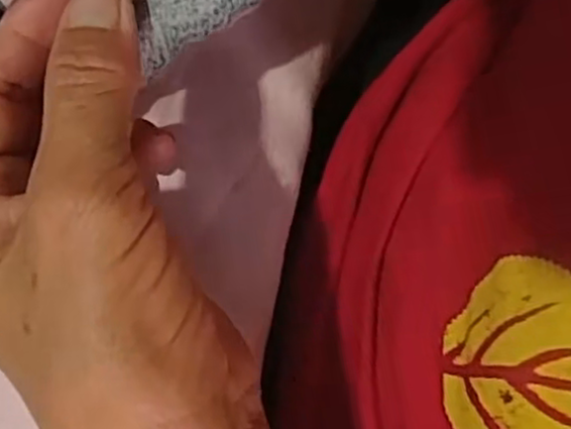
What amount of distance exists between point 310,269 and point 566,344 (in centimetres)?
10.7

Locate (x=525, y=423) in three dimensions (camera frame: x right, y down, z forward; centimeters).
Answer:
(4.7, 4.1, 16.7)

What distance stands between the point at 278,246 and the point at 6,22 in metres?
0.12

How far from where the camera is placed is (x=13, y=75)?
0.17 meters

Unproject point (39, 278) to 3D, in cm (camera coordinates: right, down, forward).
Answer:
(-5.1, 1.4, 14.3)

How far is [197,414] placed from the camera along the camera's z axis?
15.0 centimetres

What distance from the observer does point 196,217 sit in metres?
0.23

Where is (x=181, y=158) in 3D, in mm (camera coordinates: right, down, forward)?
(-35, -19, 232)

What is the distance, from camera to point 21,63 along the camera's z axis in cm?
17.1

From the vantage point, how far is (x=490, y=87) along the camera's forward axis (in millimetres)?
242

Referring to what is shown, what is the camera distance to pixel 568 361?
16.2cm

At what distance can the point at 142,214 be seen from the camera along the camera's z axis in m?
0.15

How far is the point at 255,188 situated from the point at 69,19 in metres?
0.10

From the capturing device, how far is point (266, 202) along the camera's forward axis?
0.24 m

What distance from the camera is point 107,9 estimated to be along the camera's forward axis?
0.534ft
